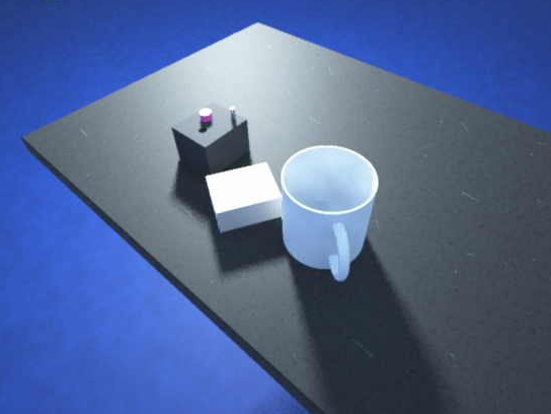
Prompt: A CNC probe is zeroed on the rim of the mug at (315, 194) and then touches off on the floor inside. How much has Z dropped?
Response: ~8.6 cm

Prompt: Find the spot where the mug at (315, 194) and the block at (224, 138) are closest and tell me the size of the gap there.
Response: ~12.0 cm

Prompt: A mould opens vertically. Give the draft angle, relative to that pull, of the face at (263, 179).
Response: ~90 degrees

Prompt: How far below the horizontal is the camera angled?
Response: ~49 degrees

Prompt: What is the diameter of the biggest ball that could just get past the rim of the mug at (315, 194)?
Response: ~9.1 cm

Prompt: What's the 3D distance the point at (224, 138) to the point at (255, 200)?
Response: ~10.6 cm

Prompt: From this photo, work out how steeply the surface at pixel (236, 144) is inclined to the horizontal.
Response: ~90 degrees

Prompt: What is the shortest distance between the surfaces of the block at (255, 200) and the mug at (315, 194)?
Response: ~0.8 cm

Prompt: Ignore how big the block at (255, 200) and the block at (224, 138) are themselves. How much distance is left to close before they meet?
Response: ~3.2 cm

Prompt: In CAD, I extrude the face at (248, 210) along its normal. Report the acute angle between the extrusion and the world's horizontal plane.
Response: ~1 degree

